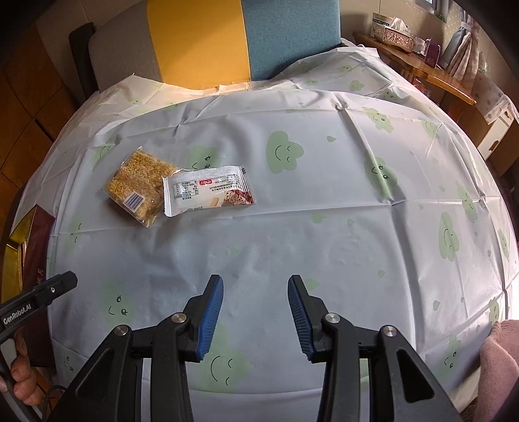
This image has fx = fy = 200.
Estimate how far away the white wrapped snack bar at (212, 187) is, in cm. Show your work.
True size ≈ 8.9 cm
Opposite edges: (163, 195), (247, 182)
Size in the image = sqrt((247 - 163)^2 + (195 - 182)^2) = 85 px
Depth = focal length * true size / size in the image = 200 * 8.9 / 85 = 20.9 cm
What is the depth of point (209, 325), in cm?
8.3
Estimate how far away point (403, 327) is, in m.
0.132
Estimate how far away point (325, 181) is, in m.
0.204
